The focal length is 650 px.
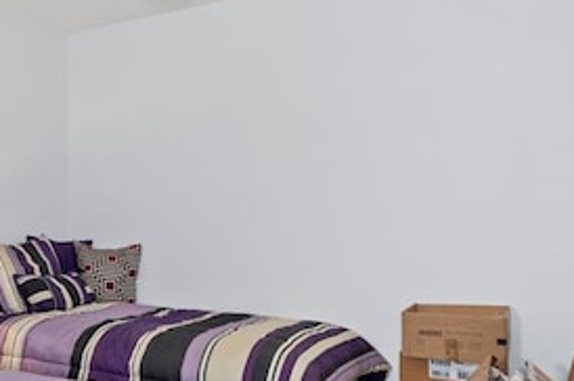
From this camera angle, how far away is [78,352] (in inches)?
114

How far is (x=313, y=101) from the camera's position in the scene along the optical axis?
12.6 feet

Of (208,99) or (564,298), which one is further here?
(208,99)

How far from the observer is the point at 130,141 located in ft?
14.3

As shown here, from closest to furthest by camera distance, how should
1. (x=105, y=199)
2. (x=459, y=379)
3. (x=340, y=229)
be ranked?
(x=459, y=379) → (x=340, y=229) → (x=105, y=199)

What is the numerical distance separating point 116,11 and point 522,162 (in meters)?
2.57

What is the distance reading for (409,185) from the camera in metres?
3.64

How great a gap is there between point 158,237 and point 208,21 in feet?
4.66

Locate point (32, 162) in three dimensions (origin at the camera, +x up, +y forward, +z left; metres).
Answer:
(0.20, 4.22, 1.74)

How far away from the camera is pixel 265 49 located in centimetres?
397

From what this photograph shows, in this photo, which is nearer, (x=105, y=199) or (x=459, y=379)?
(x=459, y=379)

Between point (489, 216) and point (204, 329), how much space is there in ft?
5.02

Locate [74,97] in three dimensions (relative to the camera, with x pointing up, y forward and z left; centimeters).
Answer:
(68, 457, 155)

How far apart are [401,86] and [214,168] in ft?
3.90

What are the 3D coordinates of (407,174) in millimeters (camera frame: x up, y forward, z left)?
(75, 3645, -612)

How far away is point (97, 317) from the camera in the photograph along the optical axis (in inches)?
130

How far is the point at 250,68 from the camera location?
158 inches

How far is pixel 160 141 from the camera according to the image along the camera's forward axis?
14.0 feet

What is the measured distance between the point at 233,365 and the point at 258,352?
0.13m

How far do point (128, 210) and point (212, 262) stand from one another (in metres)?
0.75

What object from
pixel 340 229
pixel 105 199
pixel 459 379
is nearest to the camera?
pixel 459 379

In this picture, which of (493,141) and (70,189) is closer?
(493,141)

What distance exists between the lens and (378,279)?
3640 mm
